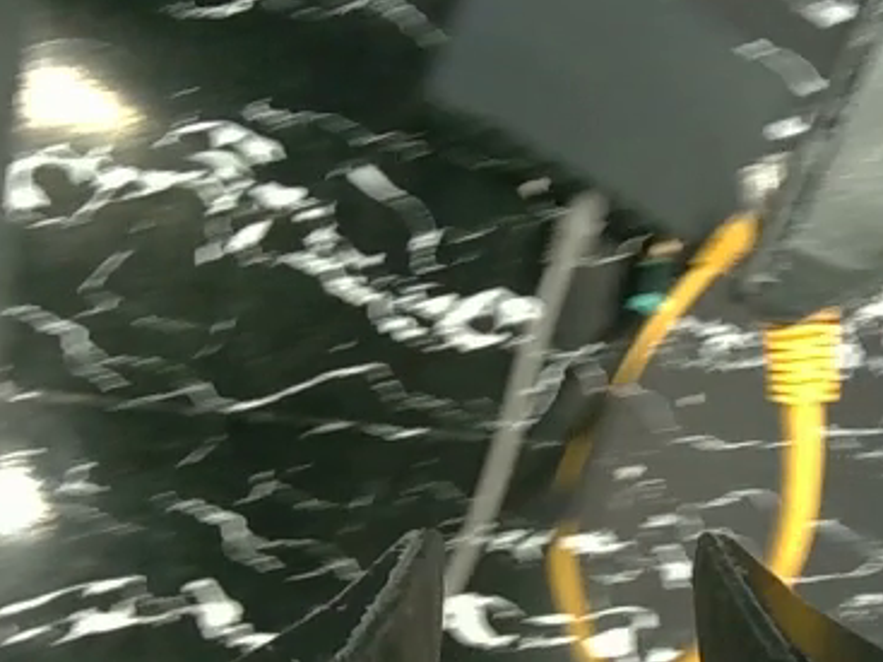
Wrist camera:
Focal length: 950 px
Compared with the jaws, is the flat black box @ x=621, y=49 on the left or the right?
right
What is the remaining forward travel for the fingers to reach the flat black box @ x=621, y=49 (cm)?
31.3 centimetres
